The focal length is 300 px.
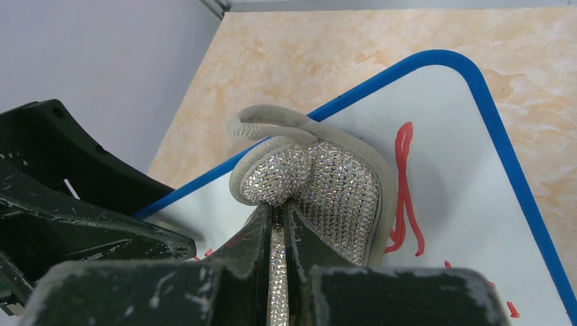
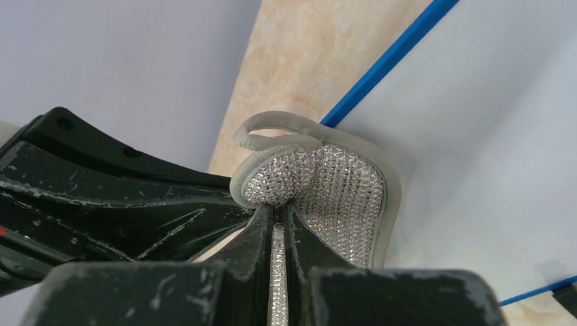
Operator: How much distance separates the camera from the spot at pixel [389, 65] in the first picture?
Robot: 32.6 centimetres
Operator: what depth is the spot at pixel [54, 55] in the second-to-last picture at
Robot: 43.3 centimetres
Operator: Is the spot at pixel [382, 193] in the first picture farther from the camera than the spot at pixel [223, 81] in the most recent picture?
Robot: nope
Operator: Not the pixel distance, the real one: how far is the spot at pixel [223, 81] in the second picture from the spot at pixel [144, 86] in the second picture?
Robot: 13.8 centimetres
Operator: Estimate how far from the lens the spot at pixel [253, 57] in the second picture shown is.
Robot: 46.2 centimetres
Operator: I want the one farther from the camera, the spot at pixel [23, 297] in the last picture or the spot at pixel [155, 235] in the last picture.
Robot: the spot at pixel [23, 297] in the last picture
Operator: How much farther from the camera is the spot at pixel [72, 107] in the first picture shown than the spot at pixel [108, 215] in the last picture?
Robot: 31.8 centimetres
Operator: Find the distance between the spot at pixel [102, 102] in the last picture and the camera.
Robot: 43.3 centimetres
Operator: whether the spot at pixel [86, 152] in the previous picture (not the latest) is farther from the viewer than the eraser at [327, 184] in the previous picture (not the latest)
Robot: yep
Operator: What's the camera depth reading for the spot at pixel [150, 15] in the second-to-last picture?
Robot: 50.9 centimetres
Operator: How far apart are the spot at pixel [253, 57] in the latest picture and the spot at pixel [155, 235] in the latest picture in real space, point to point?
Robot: 36.3 centimetres
